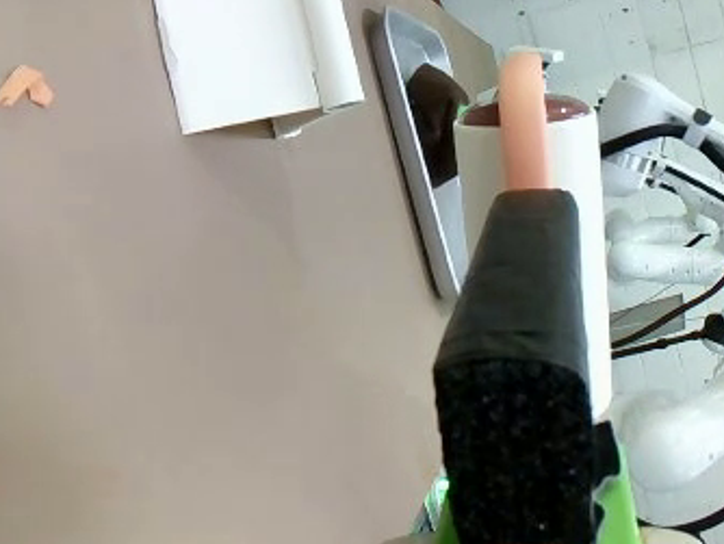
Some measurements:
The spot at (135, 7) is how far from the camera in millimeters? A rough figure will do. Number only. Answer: 408
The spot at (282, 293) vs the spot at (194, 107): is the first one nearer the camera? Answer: no
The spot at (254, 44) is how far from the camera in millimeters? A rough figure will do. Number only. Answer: 449
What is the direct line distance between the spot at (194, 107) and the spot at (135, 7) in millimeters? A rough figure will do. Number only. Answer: 66
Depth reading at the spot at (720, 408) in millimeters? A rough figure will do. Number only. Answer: 946
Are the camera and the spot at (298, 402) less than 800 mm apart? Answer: yes
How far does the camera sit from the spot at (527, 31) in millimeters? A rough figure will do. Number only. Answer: 3824
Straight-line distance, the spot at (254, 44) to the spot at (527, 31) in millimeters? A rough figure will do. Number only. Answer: 3659
